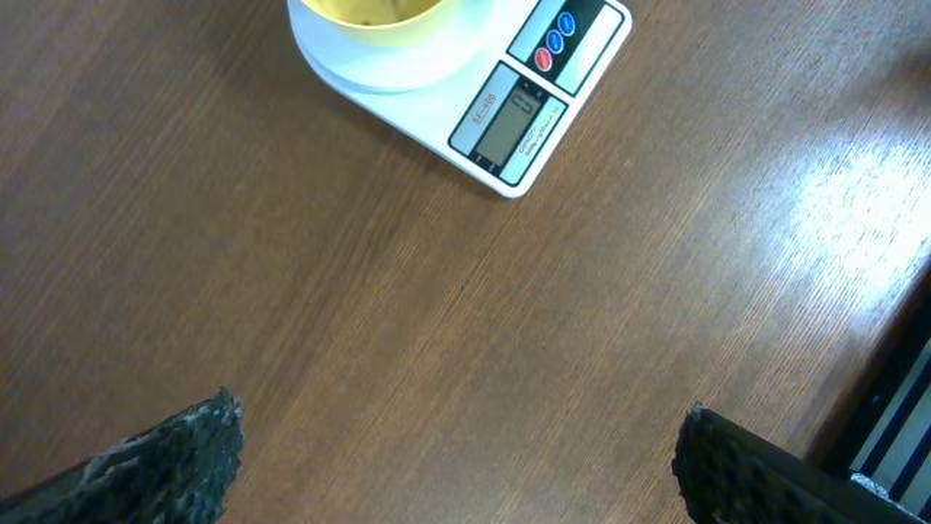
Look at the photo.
Measured from the fingertips, the pale yellow bowl near (389, 28) is 23.5 centimeters away.
To center on the scale near (483, 89), the arm must translate right.
In the gripper's forward direction, the gap from the tips to the scale near (483, 89) measures 26.3 centimeters.
The vertical component of the scale near (483, 89)'s offset from the gripper axis, in the wrist image, is 3.7 centimeters up.
